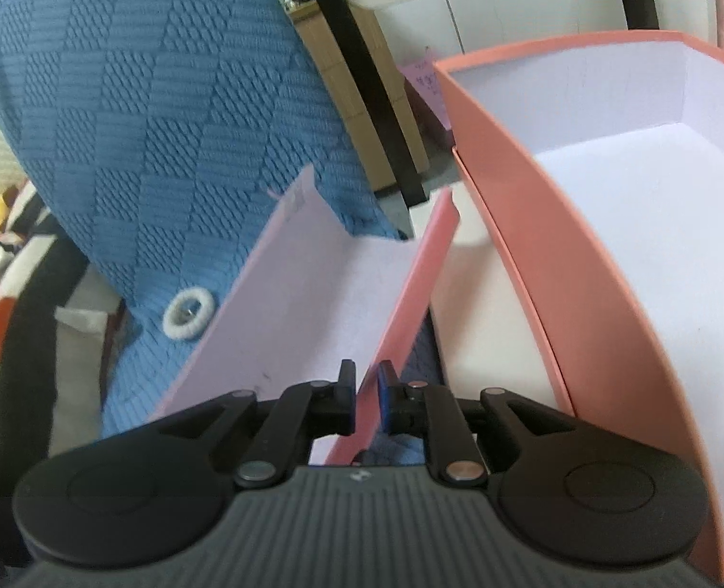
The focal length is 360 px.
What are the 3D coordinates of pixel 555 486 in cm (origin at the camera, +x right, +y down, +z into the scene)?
(3.4, 3.4, 4.8)

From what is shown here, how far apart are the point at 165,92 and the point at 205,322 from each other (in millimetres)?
227

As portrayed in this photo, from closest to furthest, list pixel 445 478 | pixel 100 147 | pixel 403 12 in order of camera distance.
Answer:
pixel 445 478 < pixel 100 147 < pixel 403 12

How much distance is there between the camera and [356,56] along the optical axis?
0.783ft

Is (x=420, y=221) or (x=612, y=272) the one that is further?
(x=420, y=221)

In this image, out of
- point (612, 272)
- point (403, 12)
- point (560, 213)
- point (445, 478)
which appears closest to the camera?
point (445, 478)

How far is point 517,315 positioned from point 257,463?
0.207 m

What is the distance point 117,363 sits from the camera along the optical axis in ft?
1.207

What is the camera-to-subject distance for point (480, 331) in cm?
22.8

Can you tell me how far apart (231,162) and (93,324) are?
262 mm

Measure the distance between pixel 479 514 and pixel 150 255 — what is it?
16.59 inches

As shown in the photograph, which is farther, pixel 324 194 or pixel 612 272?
pixel 324 194

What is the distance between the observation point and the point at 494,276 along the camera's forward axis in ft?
0.818

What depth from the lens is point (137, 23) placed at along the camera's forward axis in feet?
0.627

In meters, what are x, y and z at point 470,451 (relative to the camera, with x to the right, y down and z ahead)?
(0.021, 0.031, 0.062)

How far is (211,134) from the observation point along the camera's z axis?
27.6 cm

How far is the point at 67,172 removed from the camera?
28.0cm

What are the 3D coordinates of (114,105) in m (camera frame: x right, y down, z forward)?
(-0.238, -0.180, 0.242)

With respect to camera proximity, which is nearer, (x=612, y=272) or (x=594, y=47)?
(x=612, y=272)

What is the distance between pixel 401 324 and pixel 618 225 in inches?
7.48

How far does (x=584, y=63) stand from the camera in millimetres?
209

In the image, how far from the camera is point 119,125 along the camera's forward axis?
25.8 cm

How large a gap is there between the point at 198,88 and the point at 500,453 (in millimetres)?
323
